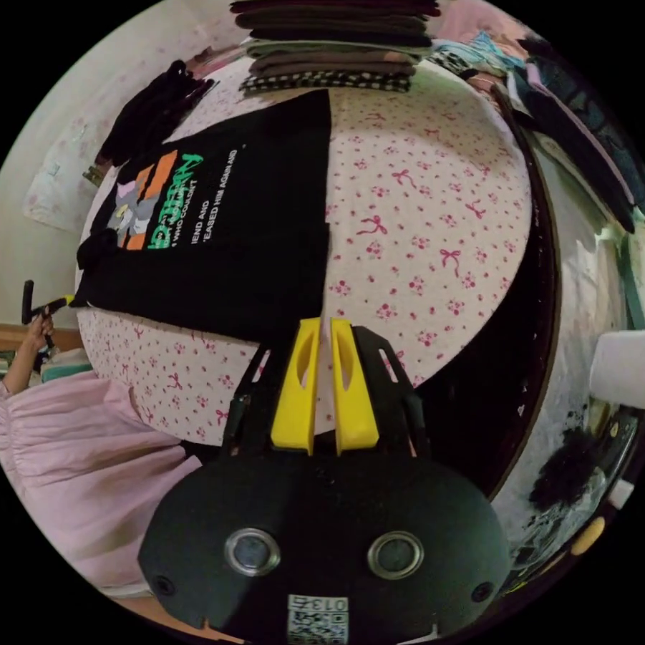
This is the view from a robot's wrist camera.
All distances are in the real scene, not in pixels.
(1) What is the Euclidean distance between the spot at (467, 257) and the spot at (320, 241)?
Solution: about 17.5 centimetres
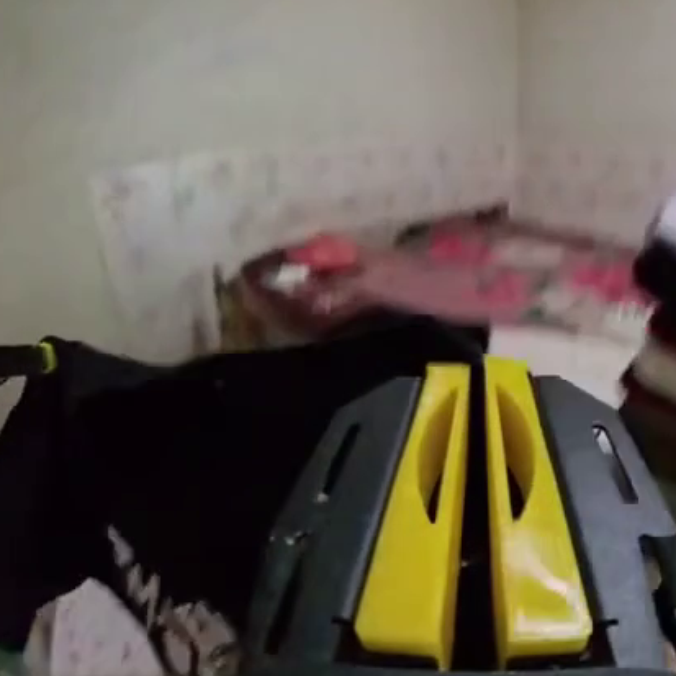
(2) What is the Euclidean distance between the spot at (79, 130) and the spot at (115, 40)?
Solution: about 42.6 centimetres
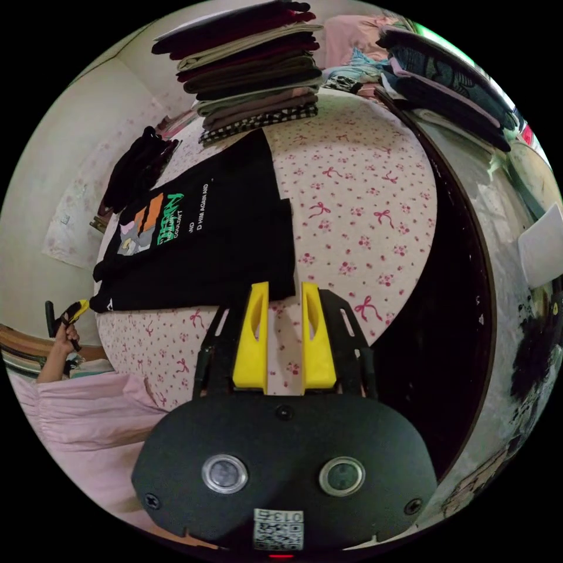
(3) What is the Euclidean distance between the spot at (151, 221) and the spot at (320, 176)?
Solution: about 45.7 centimetres
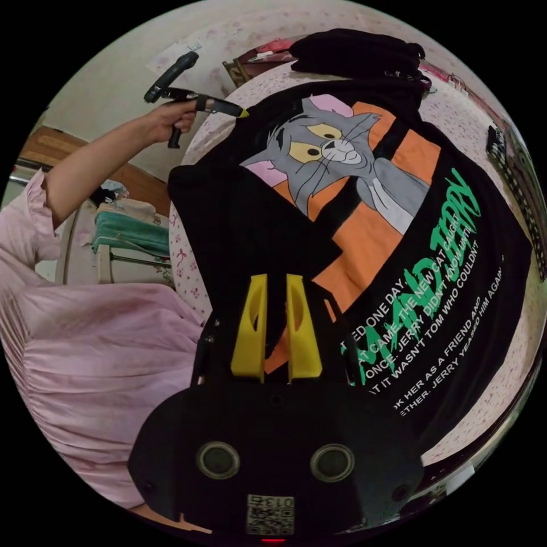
(4) What is the Euclidean distance between the spot at (213, 248) and the spot at (244, 191)?
Solution: about 10.1 centimetres
